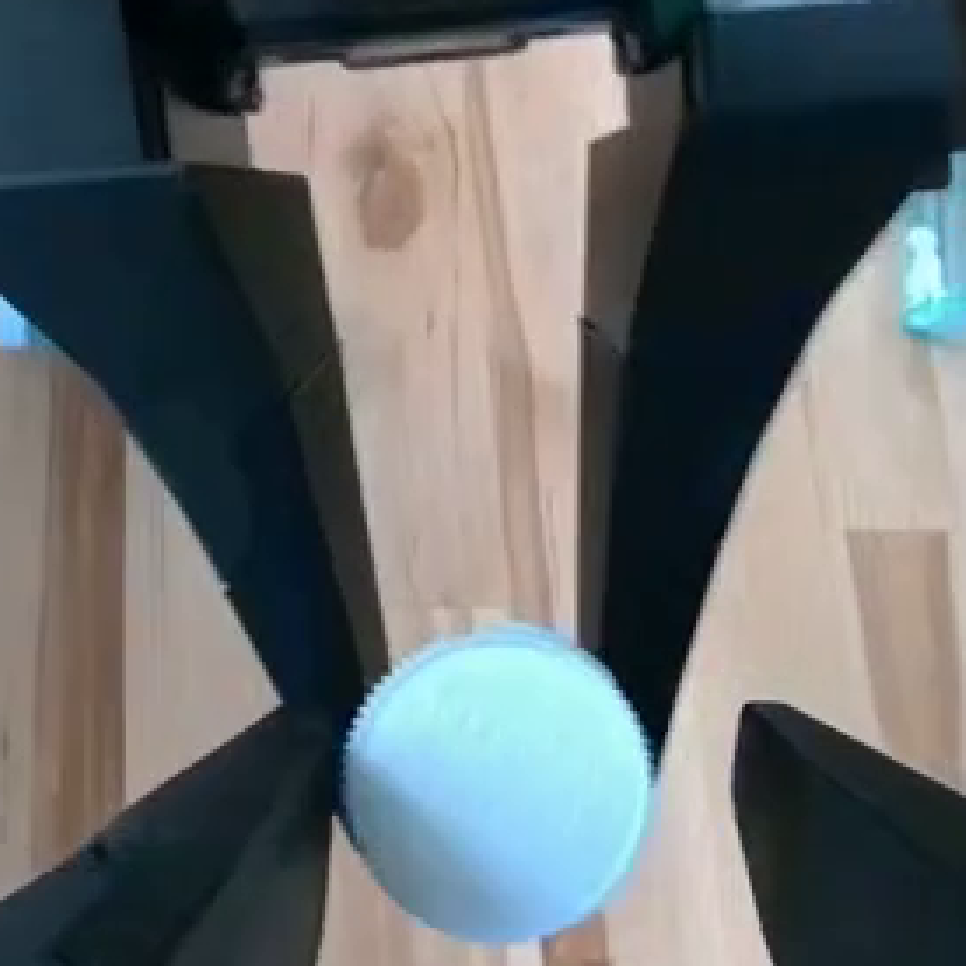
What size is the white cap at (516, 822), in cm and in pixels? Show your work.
Physical span ≈ 2.5 cm
Edges: (431, 650), (568, 925)
Apparent span = √((568 − 431)² + (925 − 650)²) = 307 px
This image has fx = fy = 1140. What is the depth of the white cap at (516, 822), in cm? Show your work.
Depth = focal length × physical span ÷ apparent span = 1140 × 2.5 ÷ 307 = 9.3 cm
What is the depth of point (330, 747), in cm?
10.4
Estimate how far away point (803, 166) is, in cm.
9.3
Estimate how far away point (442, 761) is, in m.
0.094
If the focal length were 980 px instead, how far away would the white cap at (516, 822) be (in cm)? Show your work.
Depth = focal length × physical span ÷ apparent span = 980 × 2.5 ÷ 307 = 8.0 cm
